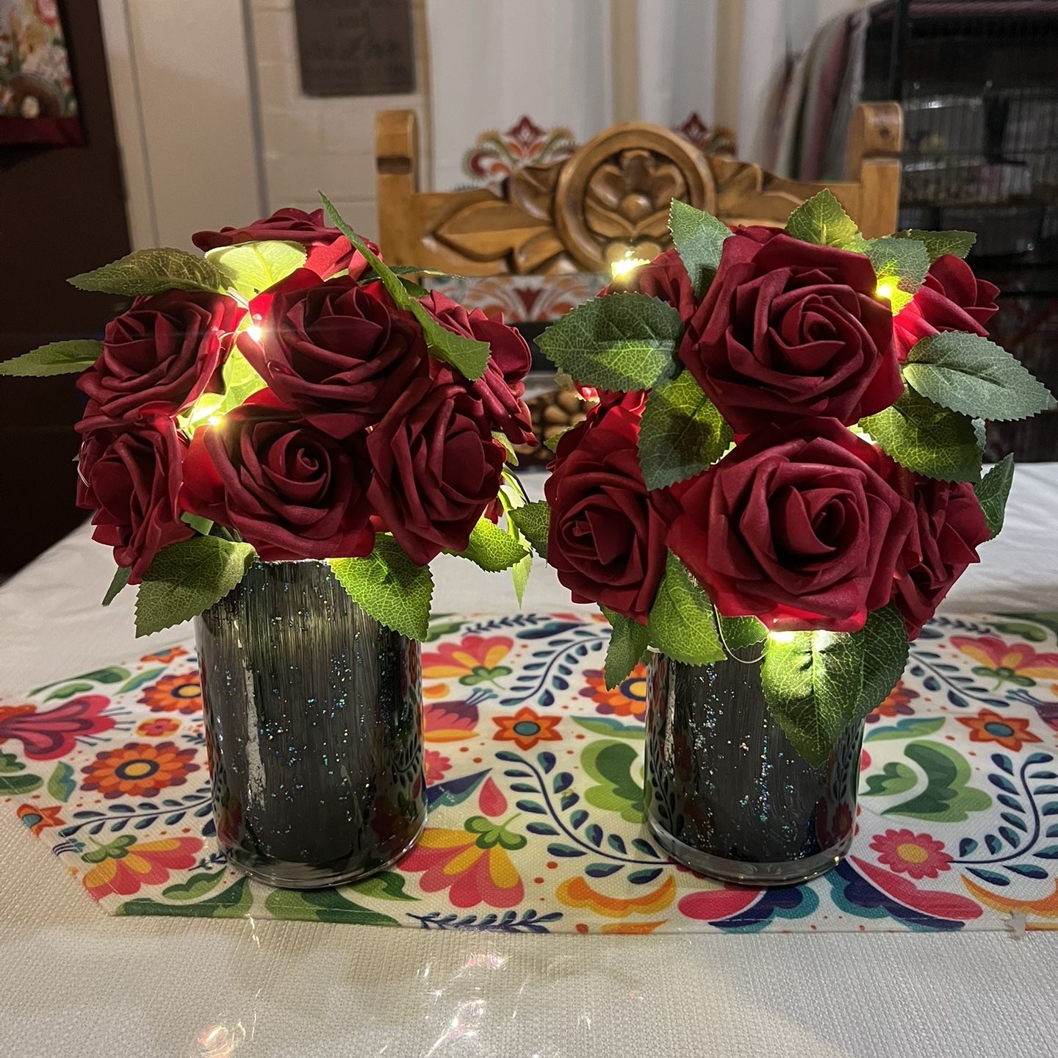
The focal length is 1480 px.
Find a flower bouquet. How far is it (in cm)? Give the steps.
Location: (772, 504)
Endpoints: (714, 868), (825, 192)
Apparent span = √((825 − 714)² + (868 − 192)²) = 685 px
Actual span ≈ 23.9 cm
Distance = focal length × actual span / apparent span = 1480 × 23.9 / 685 = 51.6 cm
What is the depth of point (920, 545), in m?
0.515
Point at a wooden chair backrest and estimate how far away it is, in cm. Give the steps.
Location: (608, 196)
Endpoints: (380, 217), (896, 170)
Apparent span = √((896 − 380)² + (217 − 170)²) = 518 px
Actual span ≈ 43.2 cm
Distance = focal length × actual span / apparent span = 1480 × 43.2 / 518 = 123.4 cm
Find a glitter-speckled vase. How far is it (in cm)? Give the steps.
Location: (309, 730)
Endpoints: (281, 562), (338, 882)
Apparent span = √((338 − 281)² + (882 − 562)²) = 325 px
Actual span ≈ 12.7 cm
Distance = focal length × actual span / apparent span = 1480 × 12.7 / 325 = 57.8 cm
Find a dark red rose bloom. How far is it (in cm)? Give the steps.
Location: (796, 527)
Endpoints: (673, 527), (912, 529)
Apparent span = √((912 − 673)² + (529 − 527)²) = 239 px
Actual span ≈ 7.9 cm
Distance = focal length × actual span / apparent span = 1480 × 7.9 / 239 = 48.9 cm
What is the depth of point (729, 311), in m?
0.489
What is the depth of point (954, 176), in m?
1.586
